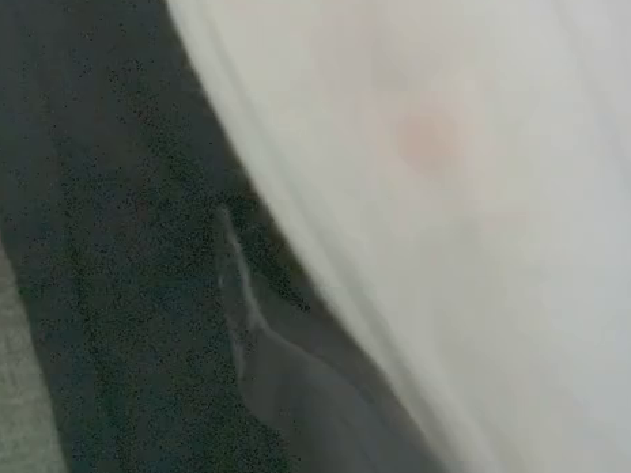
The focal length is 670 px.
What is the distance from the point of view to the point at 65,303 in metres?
0.103

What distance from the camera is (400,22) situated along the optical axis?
12.7cm

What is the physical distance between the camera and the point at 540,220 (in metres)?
0.132

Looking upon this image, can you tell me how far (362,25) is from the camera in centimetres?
11.8

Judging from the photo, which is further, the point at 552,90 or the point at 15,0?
the point at 552,90

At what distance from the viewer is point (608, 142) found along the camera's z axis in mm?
146

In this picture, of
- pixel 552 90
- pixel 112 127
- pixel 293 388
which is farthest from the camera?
pixel 552 90

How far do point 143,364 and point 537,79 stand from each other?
9.0cm

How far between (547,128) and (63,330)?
9.5 centimetres

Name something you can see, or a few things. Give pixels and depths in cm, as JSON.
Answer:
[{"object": "black sleeve", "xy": [63, 65], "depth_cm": 10.3}]

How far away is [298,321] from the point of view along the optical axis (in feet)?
0.283

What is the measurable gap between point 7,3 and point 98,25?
0.052ft

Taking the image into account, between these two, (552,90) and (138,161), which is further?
(552,90)

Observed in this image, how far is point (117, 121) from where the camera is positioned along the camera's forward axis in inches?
4.24

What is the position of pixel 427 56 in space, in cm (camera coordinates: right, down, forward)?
(2.0, -3.3, 13.0)

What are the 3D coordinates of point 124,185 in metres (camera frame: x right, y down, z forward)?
(-0.031, -0.008, 0.109)

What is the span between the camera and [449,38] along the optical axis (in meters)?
0.131
